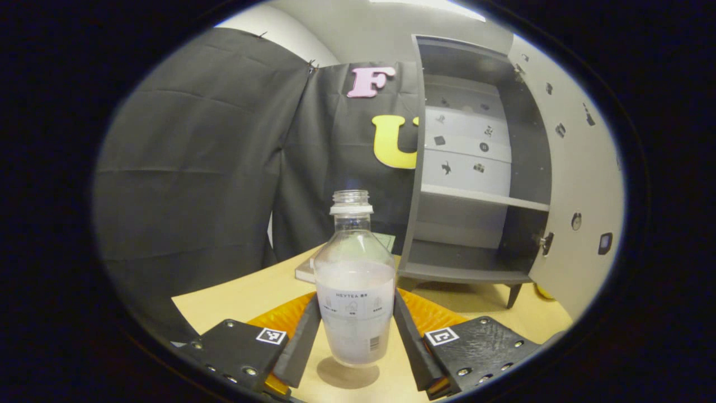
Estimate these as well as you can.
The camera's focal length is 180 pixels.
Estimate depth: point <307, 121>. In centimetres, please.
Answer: 99.4 cm.
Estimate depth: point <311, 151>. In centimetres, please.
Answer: 99.0 cm.
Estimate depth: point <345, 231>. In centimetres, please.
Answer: 12.5 cm.
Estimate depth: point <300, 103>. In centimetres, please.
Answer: 102.4 cm.
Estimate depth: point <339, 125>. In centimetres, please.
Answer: 96.2 cm.
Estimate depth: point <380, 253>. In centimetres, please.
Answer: 12.1 cm.
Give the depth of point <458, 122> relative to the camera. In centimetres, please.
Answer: 58.0 cm.
